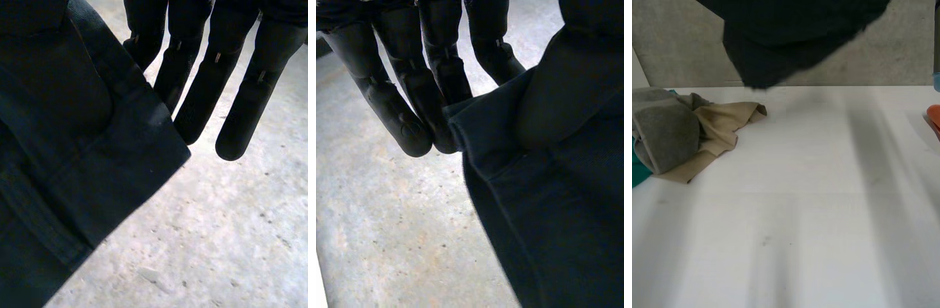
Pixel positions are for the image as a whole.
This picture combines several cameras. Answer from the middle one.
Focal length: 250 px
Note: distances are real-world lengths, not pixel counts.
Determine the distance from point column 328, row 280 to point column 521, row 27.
~107.7 centimetres
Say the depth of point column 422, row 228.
64.4 centimetres or so.
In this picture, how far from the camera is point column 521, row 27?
Looks like 101.3 centimetres.
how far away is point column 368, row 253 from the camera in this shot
Approximately 64.5 centimetres.
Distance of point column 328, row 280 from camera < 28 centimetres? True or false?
False
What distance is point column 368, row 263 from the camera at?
Roughly 63.2 centimetres.
